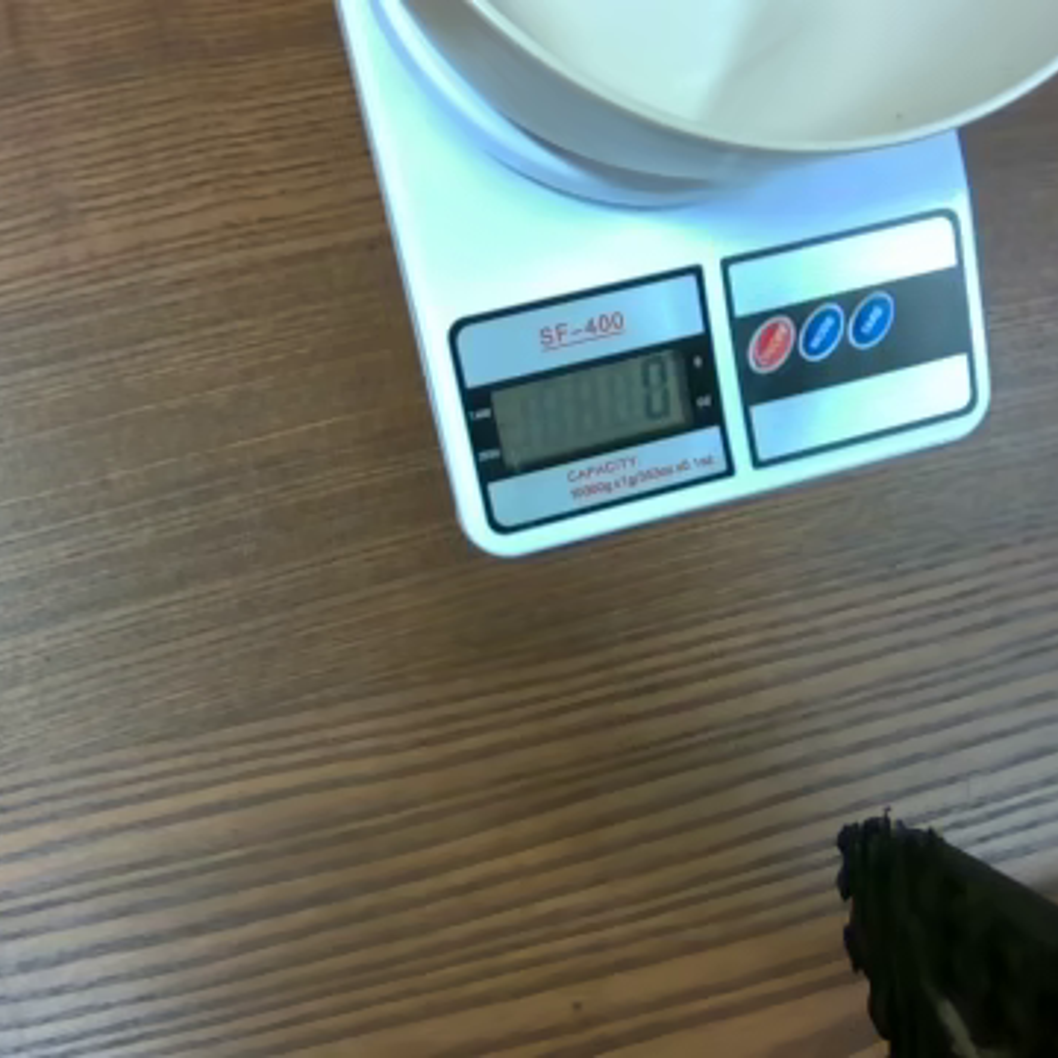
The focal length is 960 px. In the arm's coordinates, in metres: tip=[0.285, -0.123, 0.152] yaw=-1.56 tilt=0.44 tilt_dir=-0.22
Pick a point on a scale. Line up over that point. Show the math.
Scale: pixel (697, 348)
Where the gripper would land: (357, 639)
Offset right in the picture ≈ 0.085 m
Offset up in the picture ≈ 0.078 m
Picture right, in the arm's axes = (cos(yaw), sin(yaw)) = (cos(-1.56), sin(-1.56)) = (0.011, -1.000)
Picture up, in the arm's axes = (-sin(yaw), cos(yaw)) = (1.000, 0.011)
Move = offset right × picture right + offset up × picture up = 0.085 × (0.011, -1.000) + 0.078 × (1.000, 0.011) = (0.079, -0.084) m
New position = tip + move = (0.285, -0.123) + (0.079, -0.084) = (0.364, -0.207) m
Distance to move = √(0.079² + (-0.084)²) = 0.115 m
Lined up already (within 0.02 m)? 0.115 ≥ 0.02, so no
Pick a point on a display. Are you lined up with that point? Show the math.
Display: pixel (586, 409)
Where the gripper would land: (357, 639)
Offset right in the picture ≈ 0.057 m
Offset up in the picture ≈ 0.061 m
Picture right, in the arm's axes = (cos(yaw), sin(yaw)) = (cos(-1.56), sin(-1.56)) = (0.011, -1.000)
Picture up, in the arm's axes = (-sin(yaw), cos(yaw)) = (1.000, 0.011)
Move = offset right × picture right + offset up × picture up = 0.057 × (0.011, -1.000) + 0.061 × (1.000, 0.011) = (0.062, -0.056) m
New position = tip + move = (0.285, -0.123) + (0.062, -0.056) = (0.347, -0.179) m
Distance to move = √(0.062² + (-0.056)²) = 0.084 m
Lined up (within 0.02 m)? 0.084 ≥ 0.02, so no
